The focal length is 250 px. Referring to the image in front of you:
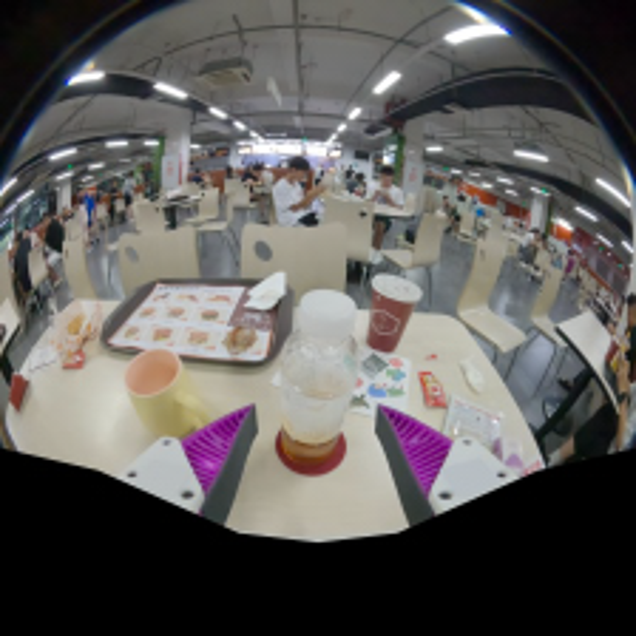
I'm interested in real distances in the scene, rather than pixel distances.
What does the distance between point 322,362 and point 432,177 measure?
8341 millimetres

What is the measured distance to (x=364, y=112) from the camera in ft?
17.09

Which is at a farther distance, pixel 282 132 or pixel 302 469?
pixel 282 132

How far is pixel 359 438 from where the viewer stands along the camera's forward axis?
301 mm

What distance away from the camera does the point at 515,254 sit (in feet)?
10.52

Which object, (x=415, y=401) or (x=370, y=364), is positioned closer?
(x=415, y=401)

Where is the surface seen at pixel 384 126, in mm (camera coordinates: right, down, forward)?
(1986, -5716, 5558)

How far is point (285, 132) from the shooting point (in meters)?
6.20

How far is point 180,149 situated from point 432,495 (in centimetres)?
756.4

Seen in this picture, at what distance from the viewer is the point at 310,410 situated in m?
0.19

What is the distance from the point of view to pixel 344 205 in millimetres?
1622

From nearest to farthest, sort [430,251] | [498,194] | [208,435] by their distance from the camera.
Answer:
[208,435]
[430,251]
[498,194]

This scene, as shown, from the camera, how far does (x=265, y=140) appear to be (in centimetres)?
628.9

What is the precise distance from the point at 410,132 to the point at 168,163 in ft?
22.13

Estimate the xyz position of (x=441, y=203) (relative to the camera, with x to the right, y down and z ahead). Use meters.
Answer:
(3.452, -3.203, 5.806)

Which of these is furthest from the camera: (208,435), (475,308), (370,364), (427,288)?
(427,288)

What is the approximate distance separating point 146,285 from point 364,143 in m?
8.27

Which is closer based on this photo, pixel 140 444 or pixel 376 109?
pixel 140 444

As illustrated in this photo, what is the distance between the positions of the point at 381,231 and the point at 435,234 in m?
0.94

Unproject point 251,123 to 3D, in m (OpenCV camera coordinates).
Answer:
(-2.105, -6.077, 5.754)

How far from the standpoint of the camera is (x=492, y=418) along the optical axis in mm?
316

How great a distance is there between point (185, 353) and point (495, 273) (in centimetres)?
165.9

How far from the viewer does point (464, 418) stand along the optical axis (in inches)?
12.62
